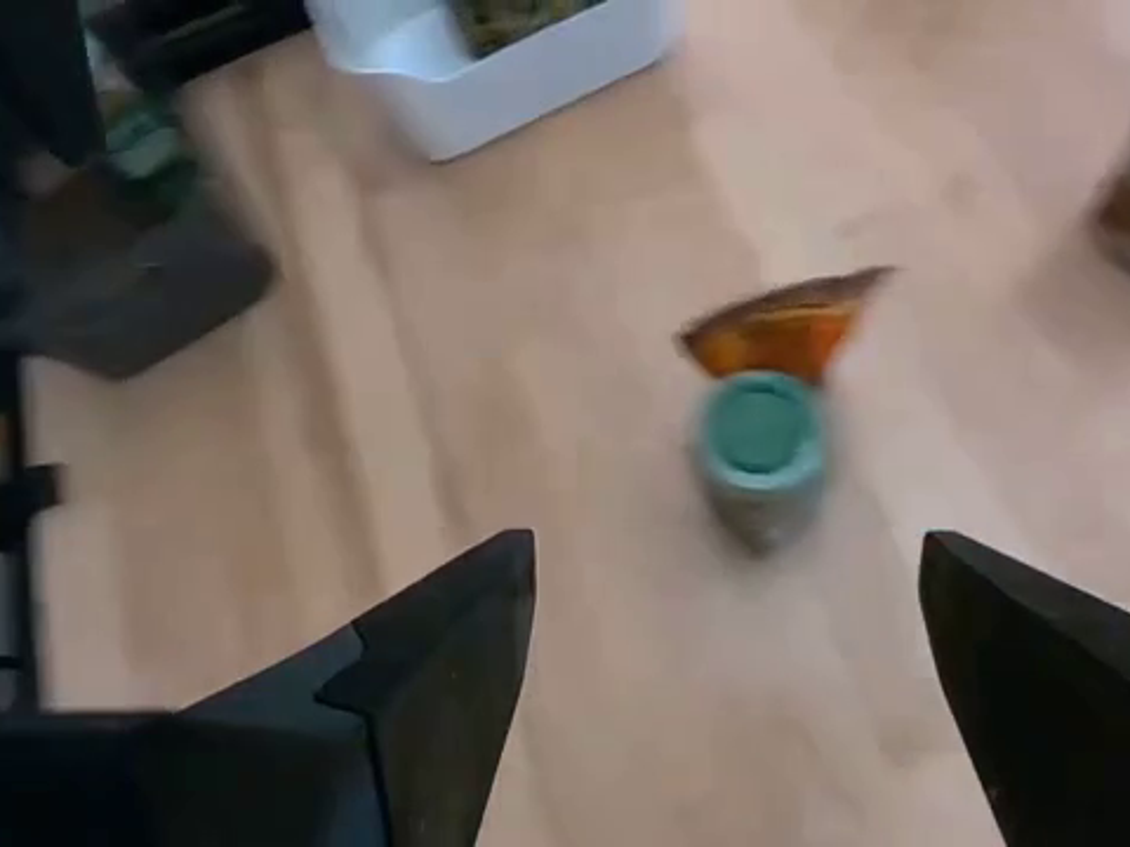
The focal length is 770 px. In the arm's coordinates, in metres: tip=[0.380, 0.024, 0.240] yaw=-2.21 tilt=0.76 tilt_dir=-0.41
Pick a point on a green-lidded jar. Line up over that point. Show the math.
Green-lidded jar: pixel (759, 448)
Where the gripper would land: (797, 671)
Offset right in the picture ≈ -0.005 m
Offset up in the picture ≈ 0.066 m
Picture right, in the arm's axes = (cos(yaw), sin(yaw)) = (cos(-2.21), sin(-2.21)) = (-0.597, -0.803)
Picture up, in the arm's axes = (-sin(yaw), cos(yaw)) = (0.803, -0.597)
Move = offset right · picture right + offset up · picture up = -0.005 · (-0.597, -0.803) + 0.066 · (0.803, -0.597) = (0.056, -0.035) m
Target = tip + move = (0.380, 0.024) + (0.056, -0.035) = (0.436, -0.011) m
Distance to move = √(0.056² + (-0.035)²) = 0.066 m
Lined up before the move (within 0.02 m)? 0.066 ≥ 0.02, so no
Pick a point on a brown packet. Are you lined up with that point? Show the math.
Brown packet: pixel (780, 330)
Where the gripper would land: (797, 671)
Offset right in the picture ≈ 0.004 m
Offset up in the picture ≈ 0.131 m
Picture right, in the arm's axes = (cos(yaw), sin(yaw)) = (cos(-2.21), sin(-2.21)) = (-0.597, -0.803)
Picture up, in the arm's axes = (-sin(yaw), cos(yaw)) = (0.803, -0.597)
Move = offset right · picture right + offset up · picture up = 0.004 · (-0.597, -0.803) + 0.131 · (0.803, -0.597) = (0.103, -0.081) m
Target = tip + move = (0.380, 0.024) + (0.103, -0.081) = (0.483, -0.057) m
Distance to move = √(0.103² + (-0.081)²) = 0.131 m
Lined up (within 0.02 m)? 0.131 ≥ 0.02, so no
